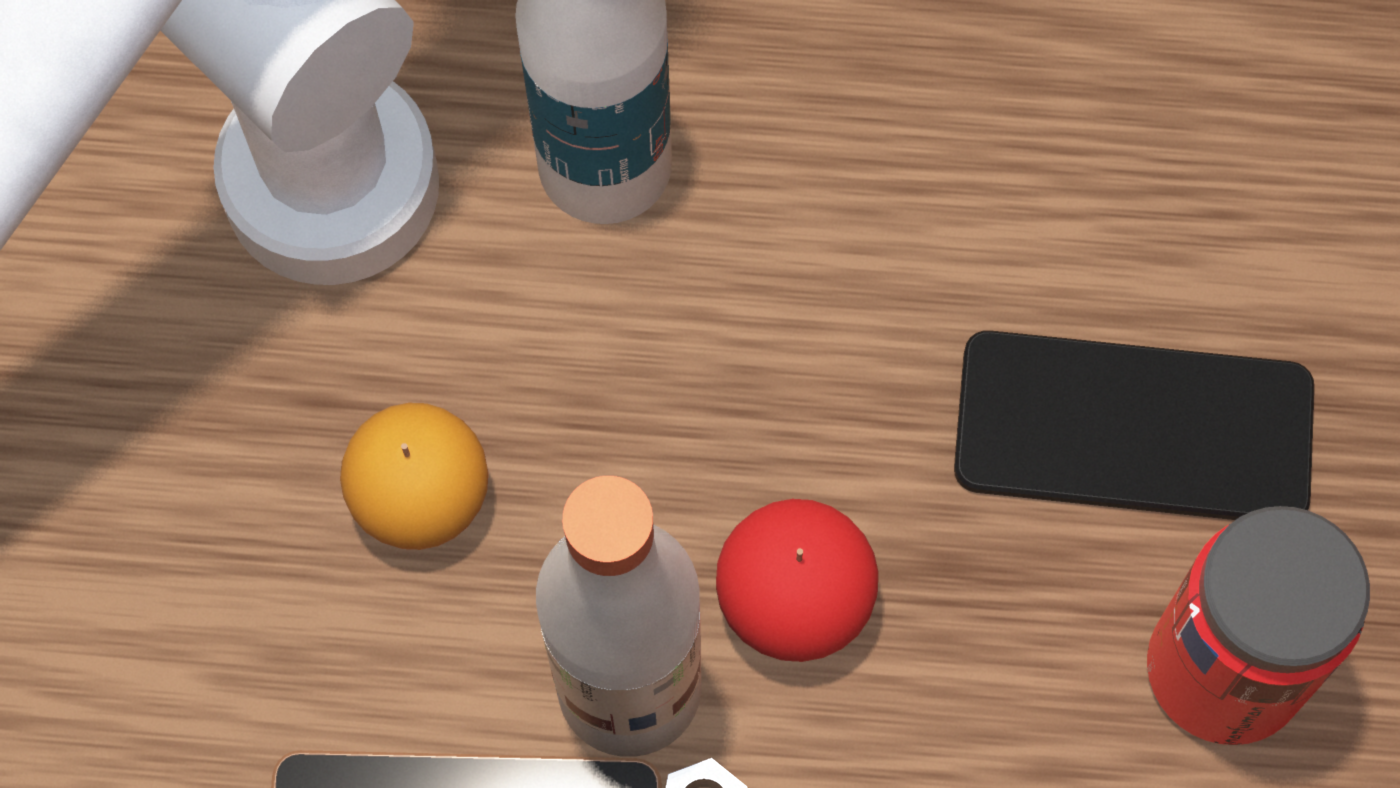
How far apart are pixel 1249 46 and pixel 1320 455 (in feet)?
0.645

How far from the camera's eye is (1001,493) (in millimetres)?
1113

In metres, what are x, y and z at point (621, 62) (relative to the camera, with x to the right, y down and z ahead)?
(-0.031, -0.130, 1.028)

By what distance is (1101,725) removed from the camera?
1.082 meters

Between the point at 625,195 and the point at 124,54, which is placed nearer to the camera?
the point at 124,54

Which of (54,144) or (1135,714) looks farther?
(1135,714)

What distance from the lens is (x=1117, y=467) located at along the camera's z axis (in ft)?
3.649

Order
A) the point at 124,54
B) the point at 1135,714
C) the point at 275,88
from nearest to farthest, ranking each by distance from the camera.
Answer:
the point at 124,54, the point at 275,88, the point at 1135,714

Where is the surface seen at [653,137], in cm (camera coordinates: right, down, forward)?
(-2.0, -10.8, 110.4)

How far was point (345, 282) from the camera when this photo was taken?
1.147 meters

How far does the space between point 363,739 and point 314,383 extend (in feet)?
0.522

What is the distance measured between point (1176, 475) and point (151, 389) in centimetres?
44.1

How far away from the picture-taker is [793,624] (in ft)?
3.425

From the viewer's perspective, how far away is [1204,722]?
105.2cm

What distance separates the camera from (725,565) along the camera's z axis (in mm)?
1059

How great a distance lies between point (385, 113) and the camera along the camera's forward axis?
1142 mm

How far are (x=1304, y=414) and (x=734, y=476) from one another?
245 millimetres

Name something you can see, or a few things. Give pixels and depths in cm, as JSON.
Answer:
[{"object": "bottle", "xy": [621, 622], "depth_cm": 92.4}]
